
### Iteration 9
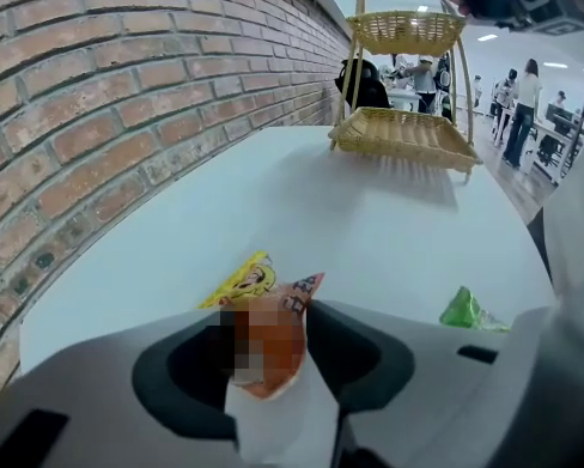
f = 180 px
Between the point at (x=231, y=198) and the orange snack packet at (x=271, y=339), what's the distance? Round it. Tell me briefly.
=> Close to 21cm.

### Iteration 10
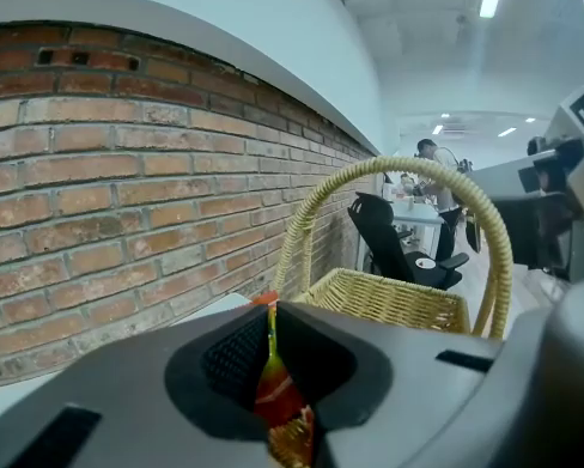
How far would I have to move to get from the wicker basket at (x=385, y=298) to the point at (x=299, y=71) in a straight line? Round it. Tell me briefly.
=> Best guess: 67cm.
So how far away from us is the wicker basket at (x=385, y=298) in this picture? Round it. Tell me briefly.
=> Roughly 20cm.

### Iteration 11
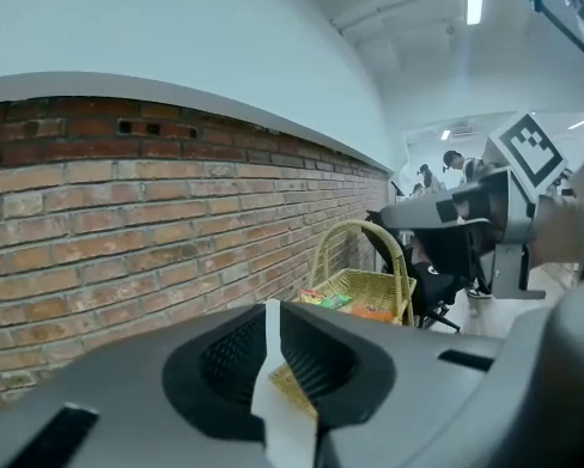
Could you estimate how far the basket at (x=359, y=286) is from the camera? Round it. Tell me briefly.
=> Somewhere near 37cm.
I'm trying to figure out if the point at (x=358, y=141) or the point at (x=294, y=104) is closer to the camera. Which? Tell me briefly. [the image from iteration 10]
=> The point at (x=294, y=104).
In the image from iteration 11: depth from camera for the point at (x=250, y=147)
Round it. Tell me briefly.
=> I'd say 62cm.
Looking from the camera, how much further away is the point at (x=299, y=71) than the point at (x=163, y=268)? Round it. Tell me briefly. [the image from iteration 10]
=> 11cm more distance.
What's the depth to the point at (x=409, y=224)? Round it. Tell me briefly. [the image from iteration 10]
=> The camera is 156cm from the point at (x=409, y=224).
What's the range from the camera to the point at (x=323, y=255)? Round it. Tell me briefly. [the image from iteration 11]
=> About 34cm from the camera.
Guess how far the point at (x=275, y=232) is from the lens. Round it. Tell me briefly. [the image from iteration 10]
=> 69cm, roughly.
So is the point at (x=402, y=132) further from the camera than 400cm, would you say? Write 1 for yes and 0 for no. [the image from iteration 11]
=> 0
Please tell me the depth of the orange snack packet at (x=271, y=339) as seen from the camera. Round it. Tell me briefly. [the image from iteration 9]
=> It's 9cm away.
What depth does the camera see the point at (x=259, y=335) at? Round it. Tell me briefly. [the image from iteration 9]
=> 9cm or so.
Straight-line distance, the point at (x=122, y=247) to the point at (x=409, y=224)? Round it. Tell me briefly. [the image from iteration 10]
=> Straight line: 193cm.
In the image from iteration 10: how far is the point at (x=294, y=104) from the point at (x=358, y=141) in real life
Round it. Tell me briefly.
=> Just about 101cm.
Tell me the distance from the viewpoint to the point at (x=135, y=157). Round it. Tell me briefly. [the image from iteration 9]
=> Maybe 24cm.
